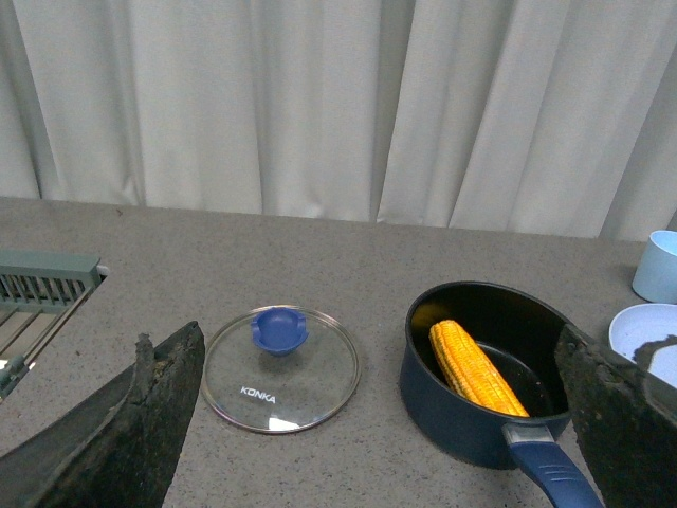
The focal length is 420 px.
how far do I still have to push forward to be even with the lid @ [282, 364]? 254 mm
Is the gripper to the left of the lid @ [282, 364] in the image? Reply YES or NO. NO
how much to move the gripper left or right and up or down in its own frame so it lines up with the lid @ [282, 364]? left: 68 mm / down: 252 mm
